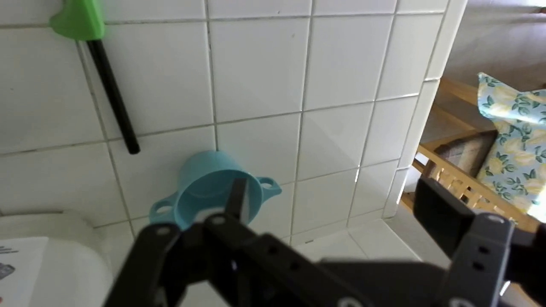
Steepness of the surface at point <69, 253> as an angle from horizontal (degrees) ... 86 deg
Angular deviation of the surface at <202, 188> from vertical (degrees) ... 78 deg
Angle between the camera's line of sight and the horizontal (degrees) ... 51 deg
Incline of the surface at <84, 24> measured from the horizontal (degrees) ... 10 deg
